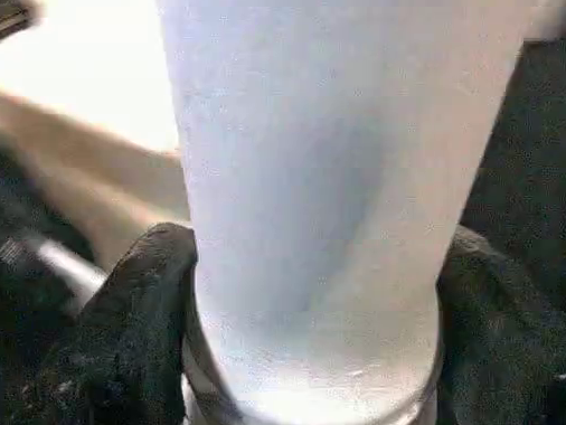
Looking at this photo, would you say the surface at (359, 291) is nearer to the camera than the surface at (7, 287)?
Answer: Yes.
Is the surface at (359, 93) in front of the surface at (269, 309), as seen from the camera?
Answer: Yes.
I want to know how far the surface at (311, 214) is from the camera. (Unit: cm)
Answer: 5.4 centimeters.
Depth reading at the upright leg at (328, 158)? (Unit: cm)
Answer: 4.9 centimeters.
What depth does the camera see the surface at (324, 355) at? (Unit: cm)
Answer: 7.0 centimeters.
Find the depth of the surface at (293, 351). (Unit: cm)
Answer: 7.0 centimeters.
